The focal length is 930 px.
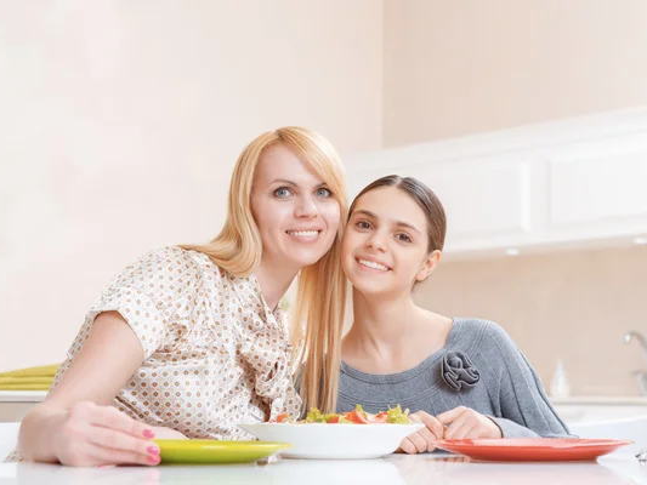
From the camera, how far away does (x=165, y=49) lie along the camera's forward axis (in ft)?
14.3

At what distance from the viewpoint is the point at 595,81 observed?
4625mm

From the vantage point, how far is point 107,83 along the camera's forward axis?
406 centimetres

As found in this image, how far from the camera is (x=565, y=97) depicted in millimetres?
4720

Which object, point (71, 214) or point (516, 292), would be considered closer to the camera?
point (71, 214)

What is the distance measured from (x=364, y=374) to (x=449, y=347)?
7.1 inches

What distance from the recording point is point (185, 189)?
438cm

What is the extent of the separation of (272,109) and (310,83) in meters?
0.36

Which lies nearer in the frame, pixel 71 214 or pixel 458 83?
pixel 71 214

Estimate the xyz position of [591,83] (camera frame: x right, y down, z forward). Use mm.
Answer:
(1333, -793, 4633)

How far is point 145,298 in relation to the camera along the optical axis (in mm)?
1494

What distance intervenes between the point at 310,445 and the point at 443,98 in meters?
4.26

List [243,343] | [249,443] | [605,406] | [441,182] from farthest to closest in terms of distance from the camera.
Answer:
[441,182]
[605,406]
[243,343]
[249,443]

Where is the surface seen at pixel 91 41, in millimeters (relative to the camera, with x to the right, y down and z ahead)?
(-991, -859, 4005)

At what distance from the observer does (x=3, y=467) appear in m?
1.03

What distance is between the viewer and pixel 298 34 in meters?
5.10

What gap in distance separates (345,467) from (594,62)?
400 centimetres

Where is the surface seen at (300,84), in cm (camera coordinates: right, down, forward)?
(-12, -86, 506)

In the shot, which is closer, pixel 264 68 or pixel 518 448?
pixel 518 448

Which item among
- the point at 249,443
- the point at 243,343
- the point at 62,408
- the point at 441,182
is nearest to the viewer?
the point at 249,443

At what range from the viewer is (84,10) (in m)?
3.99

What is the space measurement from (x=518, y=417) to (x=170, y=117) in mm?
2908

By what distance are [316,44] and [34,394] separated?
10.8ft
